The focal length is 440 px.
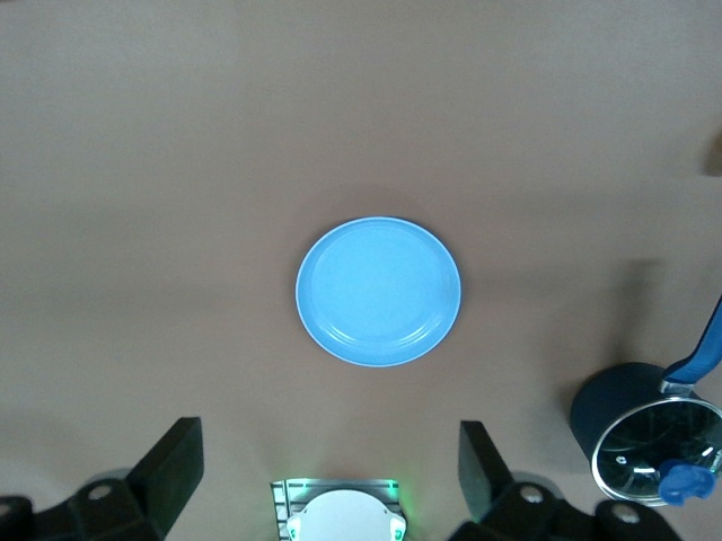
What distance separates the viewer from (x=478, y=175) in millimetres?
493

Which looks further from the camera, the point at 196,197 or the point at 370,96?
the point at 196,197

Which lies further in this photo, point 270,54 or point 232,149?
point 232,149

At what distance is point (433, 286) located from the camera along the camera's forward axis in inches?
21.04

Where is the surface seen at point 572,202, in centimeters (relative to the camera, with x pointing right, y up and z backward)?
(24.1, 8.1, -50.2)

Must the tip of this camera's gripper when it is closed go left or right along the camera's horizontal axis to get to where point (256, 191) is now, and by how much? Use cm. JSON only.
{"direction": "left", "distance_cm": 11.3}

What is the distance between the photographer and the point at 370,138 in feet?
1.579

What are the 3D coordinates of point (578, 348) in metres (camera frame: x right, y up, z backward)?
(0.281, -0.101, -0.570)

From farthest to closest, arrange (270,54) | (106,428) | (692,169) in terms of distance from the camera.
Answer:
(106,428) > (692,169) > (270,54)

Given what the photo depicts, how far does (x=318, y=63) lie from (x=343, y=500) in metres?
0.594

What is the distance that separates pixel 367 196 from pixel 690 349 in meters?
0.469

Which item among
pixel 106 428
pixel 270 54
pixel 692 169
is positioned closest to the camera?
pixel 270 54

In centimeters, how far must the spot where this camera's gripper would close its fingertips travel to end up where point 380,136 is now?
38.1

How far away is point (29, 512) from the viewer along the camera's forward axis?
121 millimetres

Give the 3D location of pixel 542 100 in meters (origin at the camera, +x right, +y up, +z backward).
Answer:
(0.191, 0.184, -0.464)

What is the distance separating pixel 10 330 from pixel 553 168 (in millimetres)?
719

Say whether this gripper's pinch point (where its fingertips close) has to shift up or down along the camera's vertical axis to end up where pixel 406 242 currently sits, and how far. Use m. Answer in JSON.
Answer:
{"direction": "up", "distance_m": 0.094}

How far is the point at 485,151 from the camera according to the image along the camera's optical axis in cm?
48.4

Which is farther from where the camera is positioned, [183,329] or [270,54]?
[183,329]

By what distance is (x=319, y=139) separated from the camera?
0.483 meters

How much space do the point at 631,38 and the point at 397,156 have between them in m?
0.263

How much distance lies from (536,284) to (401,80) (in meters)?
0.290

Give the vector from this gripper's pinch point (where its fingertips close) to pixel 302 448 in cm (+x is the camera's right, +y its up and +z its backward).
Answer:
(-7.9, -19.8, -47.4)

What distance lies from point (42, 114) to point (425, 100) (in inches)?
16.67

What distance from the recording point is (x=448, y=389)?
59.6cm

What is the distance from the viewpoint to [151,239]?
1.733ft

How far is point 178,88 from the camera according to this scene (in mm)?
467
